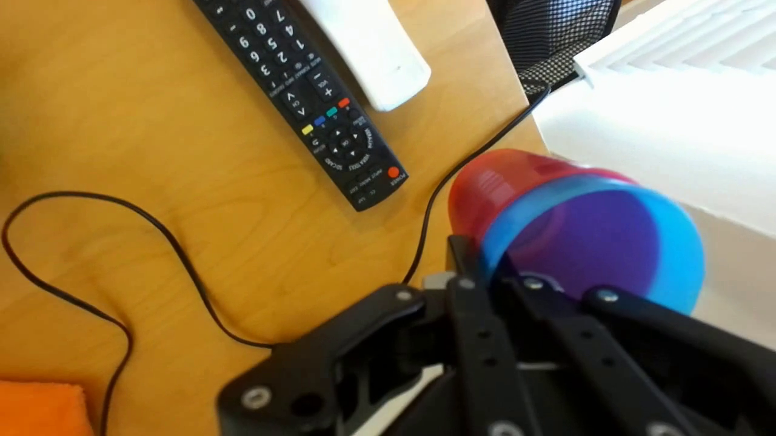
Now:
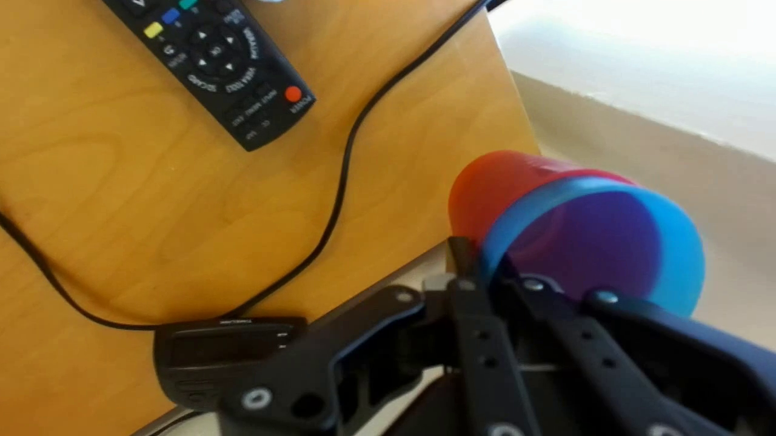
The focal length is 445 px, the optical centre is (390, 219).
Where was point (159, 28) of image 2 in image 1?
[311, 128]
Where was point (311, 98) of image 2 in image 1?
[405, 175]
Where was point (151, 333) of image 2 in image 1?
[265, 351]
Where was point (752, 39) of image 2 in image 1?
[747, 135]
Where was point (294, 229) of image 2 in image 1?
[381, 272]
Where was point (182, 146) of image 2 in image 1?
[308, 206]
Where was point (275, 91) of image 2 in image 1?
[381, 170]
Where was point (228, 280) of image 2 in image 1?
[327, 310]
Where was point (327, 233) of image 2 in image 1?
[406, 277]
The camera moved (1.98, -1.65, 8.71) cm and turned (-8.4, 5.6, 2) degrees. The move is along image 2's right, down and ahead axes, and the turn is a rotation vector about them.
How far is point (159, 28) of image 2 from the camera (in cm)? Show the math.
In image 1: (311, 128)
Lens distortion: small
Without the rotation = (311, 128) rotated by (8.4, -5.6, -2) degrees = (256, 58)
Disparity in x = 256 − 159 = 97 px
Pixels from centre = 256 − 390 = -134 px
Depth = (focal length × move right − pixels from centre × move ahead) ÷ disparity = (445 × 1.98 − (-134) × 8.71) ÷ 97 = (881.1 − (-1167.14)) ÷ 97 = 2048.24 ÷ 97 = 21.1 cm
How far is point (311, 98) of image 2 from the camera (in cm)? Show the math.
In image 1: (405, 175)
Lens distortion: small
Without the rotation = (405, 175) rotated by (8.4, -5.6, -2) degrees = (358, 108)
Disparity in x = 358 − 311 = 47 px
Pixels from centre = 358 − 390 = -32 px
Depth = (focal length × move right − pixels from centre × move ahead) ÷ disparity = (445 × 1.98 − (-32) × 8.71) ÷ 47 = (881.1 − (-278.72)) ÷ 47 = 1159.82 ÷ 47 = 24.7 cm
